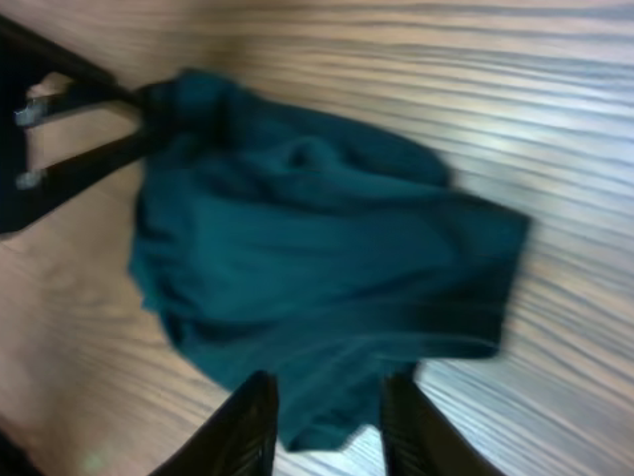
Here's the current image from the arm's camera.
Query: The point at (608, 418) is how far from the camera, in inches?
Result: 8.0 in.
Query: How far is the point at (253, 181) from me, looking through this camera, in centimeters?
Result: 25.8 cm.
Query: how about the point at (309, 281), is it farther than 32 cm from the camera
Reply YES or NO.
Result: NO.
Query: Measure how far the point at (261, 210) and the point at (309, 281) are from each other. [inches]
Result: 1.9 in.
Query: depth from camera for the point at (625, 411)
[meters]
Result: 0.198 m.
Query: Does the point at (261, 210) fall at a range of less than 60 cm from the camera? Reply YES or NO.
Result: YES.
